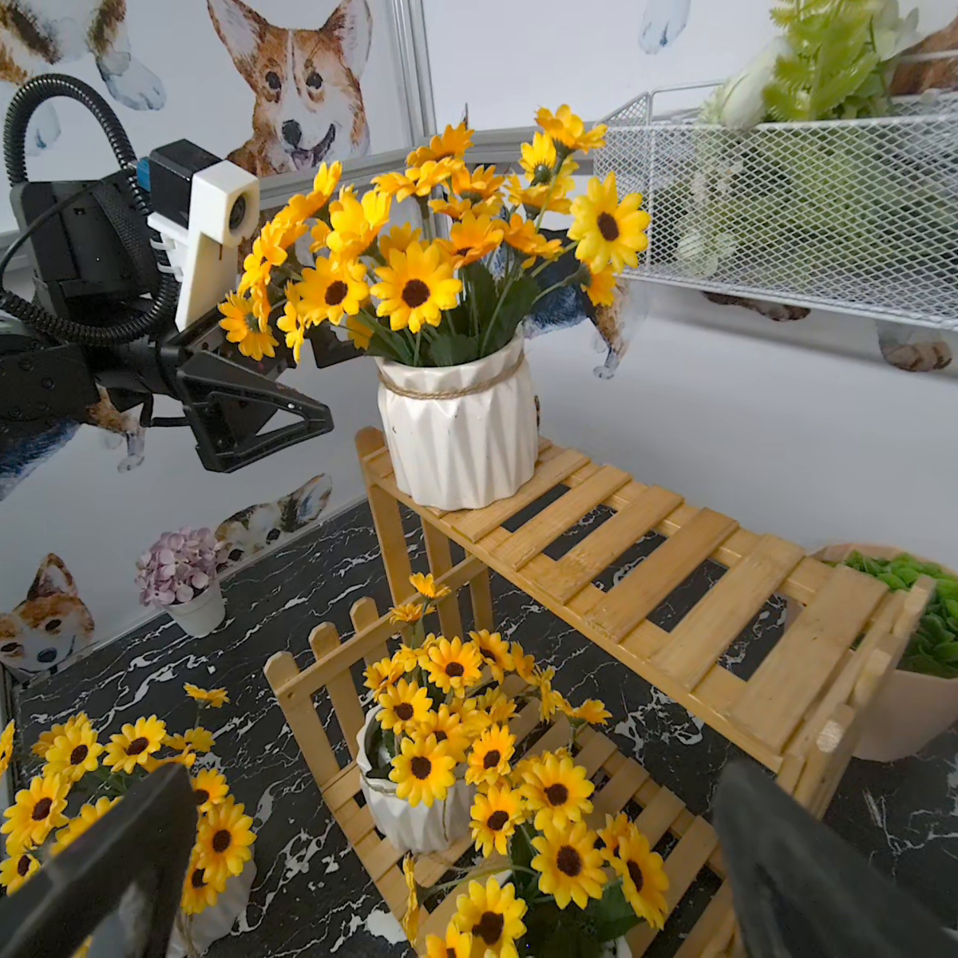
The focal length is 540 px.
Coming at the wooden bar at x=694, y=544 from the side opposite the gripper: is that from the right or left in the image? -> right
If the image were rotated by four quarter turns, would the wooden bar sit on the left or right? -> right
